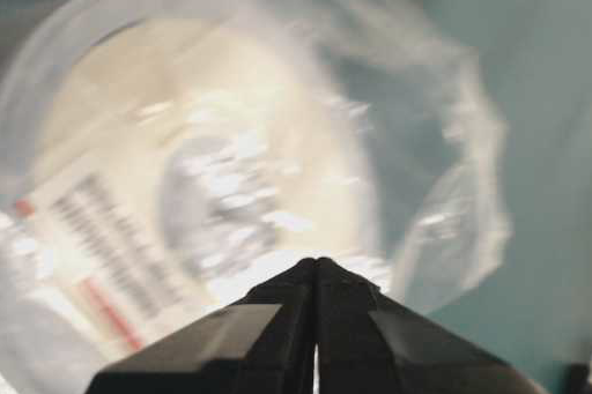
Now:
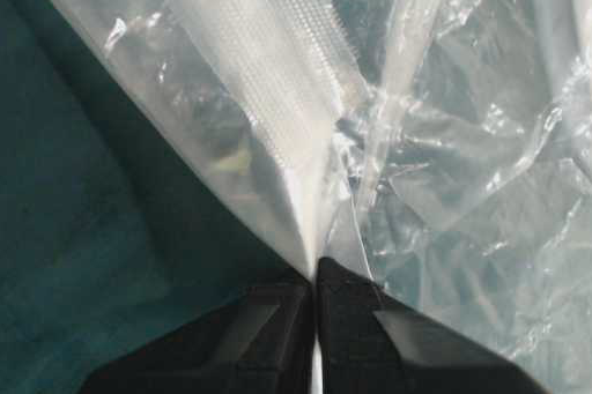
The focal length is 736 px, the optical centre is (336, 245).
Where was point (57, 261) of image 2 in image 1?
out of view
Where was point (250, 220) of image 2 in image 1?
out of view
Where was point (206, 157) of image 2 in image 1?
out of view
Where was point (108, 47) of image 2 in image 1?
out of view
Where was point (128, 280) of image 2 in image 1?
out of view
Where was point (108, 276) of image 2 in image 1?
out of view
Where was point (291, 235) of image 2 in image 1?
out of view
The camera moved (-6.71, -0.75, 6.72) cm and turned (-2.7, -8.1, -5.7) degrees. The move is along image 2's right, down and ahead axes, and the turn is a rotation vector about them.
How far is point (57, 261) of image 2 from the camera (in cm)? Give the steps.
Same point in image 1: out of view, so can't triangulate
Depth: about 12.3 cm
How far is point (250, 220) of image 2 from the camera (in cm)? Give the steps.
Same point in image 1: out of view, so can't triangulate
Depth: about 15.6 cm
